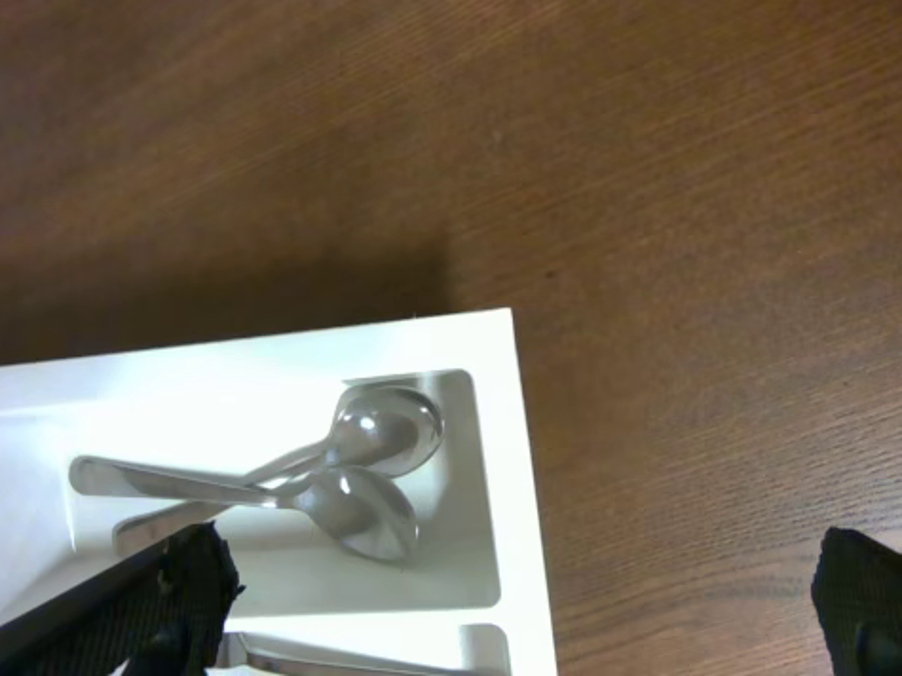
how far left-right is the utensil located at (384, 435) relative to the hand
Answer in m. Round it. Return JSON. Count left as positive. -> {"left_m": 0.06}
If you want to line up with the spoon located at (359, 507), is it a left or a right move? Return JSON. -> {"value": "left"}
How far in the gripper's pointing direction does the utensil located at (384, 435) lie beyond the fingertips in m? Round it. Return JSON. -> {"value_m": 0.15}
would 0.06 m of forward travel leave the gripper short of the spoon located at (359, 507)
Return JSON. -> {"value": true}
